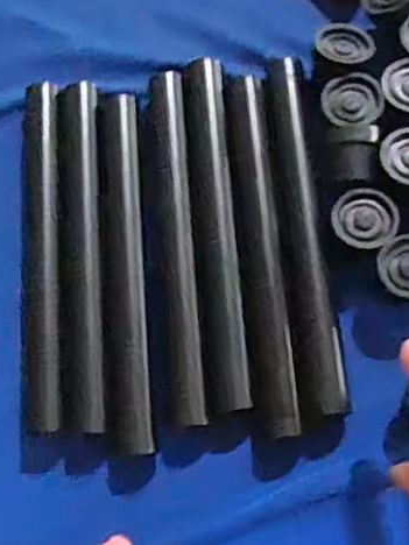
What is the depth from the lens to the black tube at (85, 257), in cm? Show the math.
Opposite edges: (76, 84), (85, 433)
Physical size across the view ≈ 21.1 cm
Size in pixels = sqrt((85 - 76)^2 + (433 - 84)^2) = 349 px
Focal length ≈ 690 px
Distance = focal length * physical size / size in pixels = 690 * 21.1 / 349 = 41.7 cm
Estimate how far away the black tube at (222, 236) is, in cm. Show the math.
Opposite edges: (199, 60), (231, 411)
Physical size across the view ≈ 20.8 cm
Size in pixels = sqrt((231 - 199)^2 + (411 - 60)^2) = 352 px
Distance = focal length * physical size / size in pixels = 690 * 20.8 / 352 = 40.8 cm
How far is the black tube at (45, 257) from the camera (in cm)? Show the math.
Opposite edges: (42, 81), (40, 433)
Physical size across the view ≈ 21.5 cm
Size in pixels = sqrt((42 - 40)^2 + (433 - 81)^2) = 352 px
Distance = focal length * physical size / size in pixels = 690 * 21.5 / 352 = 42.1 cm
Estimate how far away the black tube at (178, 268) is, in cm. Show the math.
Opposite edges: (164, 72), (189, 426)
Physical size across the view ≈ 21.1 cm
Size in pixels = sqrt((189 - 164)^2 + (426 - 72)^2) = 355 px
Distance = focal length * physical size / size in pixels = 690 * 21.1 / 355 = 41.0 cm
